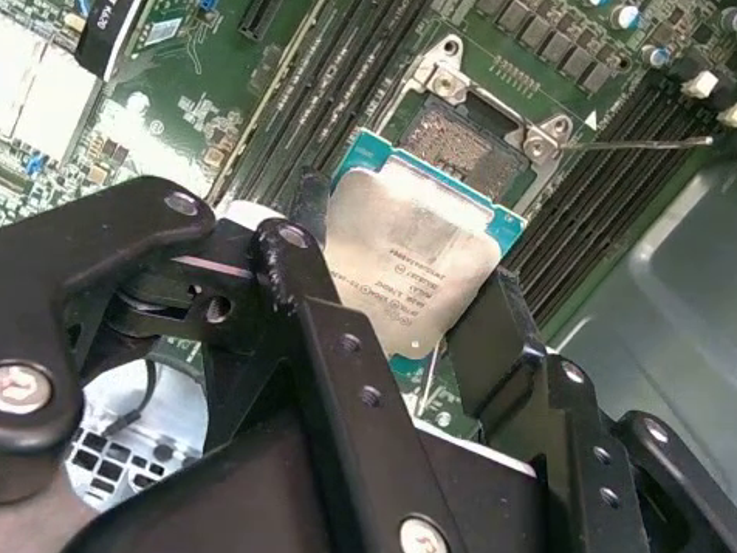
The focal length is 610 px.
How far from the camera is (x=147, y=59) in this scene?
0.662ft

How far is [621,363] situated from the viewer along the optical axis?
252mm

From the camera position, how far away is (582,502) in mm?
82

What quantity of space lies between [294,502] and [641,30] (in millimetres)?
240

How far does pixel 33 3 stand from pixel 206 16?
0.211 ft

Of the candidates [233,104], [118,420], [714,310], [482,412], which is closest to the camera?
[482,412]

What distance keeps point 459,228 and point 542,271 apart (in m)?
0.153

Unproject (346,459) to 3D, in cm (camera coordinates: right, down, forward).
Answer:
(-0.2, 2.0, 6.7)

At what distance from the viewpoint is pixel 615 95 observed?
0.250 m

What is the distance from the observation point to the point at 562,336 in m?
0.292

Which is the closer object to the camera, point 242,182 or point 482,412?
point 482,412

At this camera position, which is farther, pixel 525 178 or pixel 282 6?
pixel 525 178

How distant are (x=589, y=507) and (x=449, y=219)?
73 mm

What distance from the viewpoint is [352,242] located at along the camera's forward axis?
140 mm

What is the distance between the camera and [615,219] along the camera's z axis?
10.68 inches

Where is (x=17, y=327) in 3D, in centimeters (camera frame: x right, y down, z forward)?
(-3.8, 0.6, 6.6)

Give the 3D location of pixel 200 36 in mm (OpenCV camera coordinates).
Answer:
(-64, -92, 234)

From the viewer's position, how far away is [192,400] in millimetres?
321

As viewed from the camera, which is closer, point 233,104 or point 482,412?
point 482,412

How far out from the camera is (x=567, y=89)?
0.248m

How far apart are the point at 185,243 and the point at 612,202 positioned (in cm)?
21.7

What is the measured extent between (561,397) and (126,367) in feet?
0.846

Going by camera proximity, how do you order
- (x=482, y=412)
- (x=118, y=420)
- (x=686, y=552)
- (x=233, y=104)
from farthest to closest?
(x=118, y=420)
(x=233, y=104)
(x=482, y=412)
(x=686, y=552)
